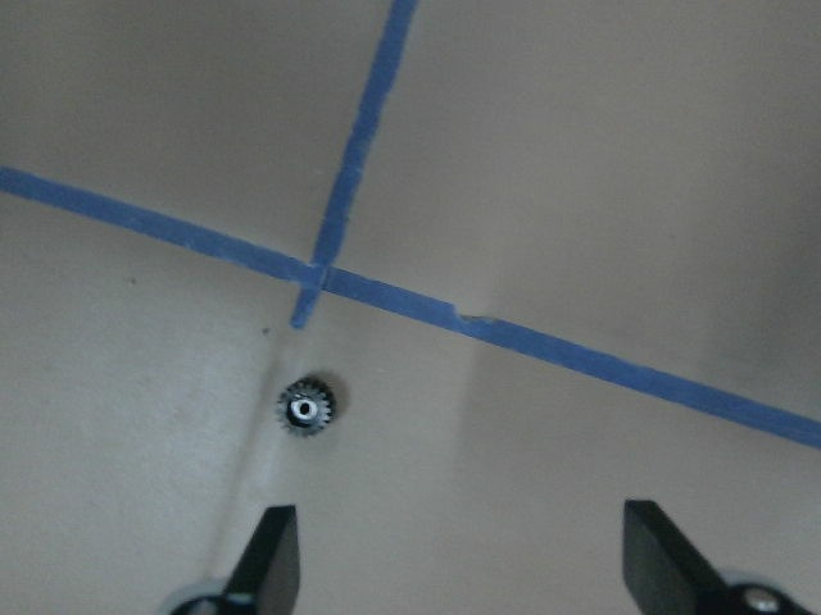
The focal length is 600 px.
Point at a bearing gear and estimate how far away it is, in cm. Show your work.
Pixel: (305, 404)
Edges: (280, 420), (333, 394)
Apparent size = sqrt((333 - 280)^2 + (420 - 394)^2) = 59 px
True size: about 2.4 cm
Depth = focal length * true size / apparent size = 600 * 2.4 / 59 = 24.4 cm
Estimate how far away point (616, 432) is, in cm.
23.1
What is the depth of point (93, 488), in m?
0.248
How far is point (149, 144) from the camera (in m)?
0.234
